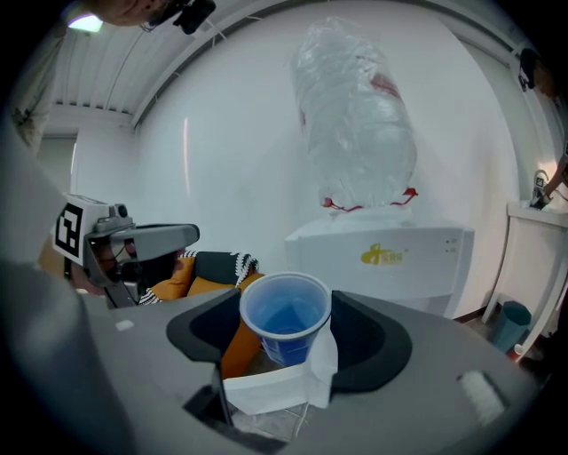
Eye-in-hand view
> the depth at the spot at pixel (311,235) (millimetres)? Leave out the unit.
195
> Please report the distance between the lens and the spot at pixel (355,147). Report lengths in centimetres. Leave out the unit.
18.9
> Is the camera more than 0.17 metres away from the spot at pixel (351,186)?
Yes
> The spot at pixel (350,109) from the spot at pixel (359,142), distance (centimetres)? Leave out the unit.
5.8
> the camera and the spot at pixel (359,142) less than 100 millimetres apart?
No
